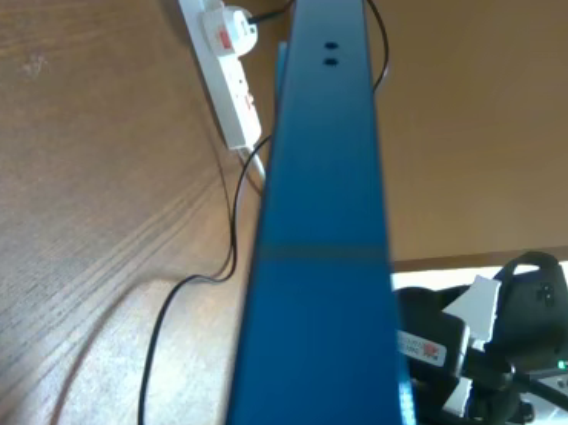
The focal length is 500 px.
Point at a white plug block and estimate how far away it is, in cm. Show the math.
Position in the image: (215, 20)
Edge pixels: (198, 58), (255, 40)
Size in pixels = sqrt((255 - 198)^2 + (58 - 40)^2) = 60 px
True size: about 6.4 cm
Distance from the camera = focal length * true size / size in pixels = 500 * 6.4 / 60 = 53.3 cm
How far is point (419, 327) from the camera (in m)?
0.186
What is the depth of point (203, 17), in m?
0.519
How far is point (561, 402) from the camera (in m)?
0.330
